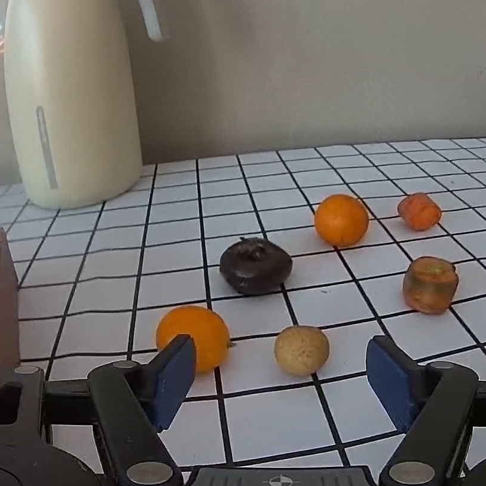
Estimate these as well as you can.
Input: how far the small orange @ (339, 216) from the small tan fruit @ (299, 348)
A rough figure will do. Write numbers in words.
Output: one hundred thirty-two millimetres
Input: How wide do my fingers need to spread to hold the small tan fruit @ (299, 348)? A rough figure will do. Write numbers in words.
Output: twenty-six millimetres
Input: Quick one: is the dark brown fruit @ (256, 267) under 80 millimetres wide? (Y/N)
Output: Y
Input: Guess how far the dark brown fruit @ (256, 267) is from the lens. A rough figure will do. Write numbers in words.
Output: two hundred seventy-one millimetres
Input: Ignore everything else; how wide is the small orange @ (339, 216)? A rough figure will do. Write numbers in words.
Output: thirty-eight millimetres
